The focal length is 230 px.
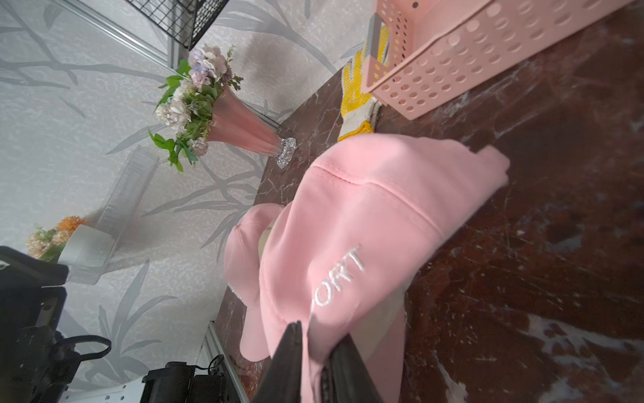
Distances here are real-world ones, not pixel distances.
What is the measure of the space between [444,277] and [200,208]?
0.79 meters

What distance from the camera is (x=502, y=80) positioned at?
0.23 meters

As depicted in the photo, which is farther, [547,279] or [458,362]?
[458,362]

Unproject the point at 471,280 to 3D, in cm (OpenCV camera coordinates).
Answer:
(13.4, 6.2, 19.3)

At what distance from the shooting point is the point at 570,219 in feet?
0.52

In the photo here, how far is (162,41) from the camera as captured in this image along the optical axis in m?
0.70

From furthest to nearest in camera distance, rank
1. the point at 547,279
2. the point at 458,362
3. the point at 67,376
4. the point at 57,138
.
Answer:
1. the point at 57,138
2. the point at 67,376
3. the point at 458,362
4. the point at 547,279

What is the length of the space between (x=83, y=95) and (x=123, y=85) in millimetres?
104

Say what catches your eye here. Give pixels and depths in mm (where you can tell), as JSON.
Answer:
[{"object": "pink perforated basket", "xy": [453, 52], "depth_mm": 216}, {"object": "yellow-and-white work glove", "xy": [355, 115], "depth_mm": 406}, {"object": "pink cloth baseball cap", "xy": [366, 216]}]

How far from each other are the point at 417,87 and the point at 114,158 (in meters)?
0.84

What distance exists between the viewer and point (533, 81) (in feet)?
0.67

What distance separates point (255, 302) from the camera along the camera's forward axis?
412mm

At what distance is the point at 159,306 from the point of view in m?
0.72

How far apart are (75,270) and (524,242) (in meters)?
0.84

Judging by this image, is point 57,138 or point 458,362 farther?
point 57,138

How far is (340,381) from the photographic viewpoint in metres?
0.07

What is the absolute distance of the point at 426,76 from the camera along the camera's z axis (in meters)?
0.24

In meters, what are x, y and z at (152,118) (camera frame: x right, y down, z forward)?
(-0.534, -0.260, 0.743)
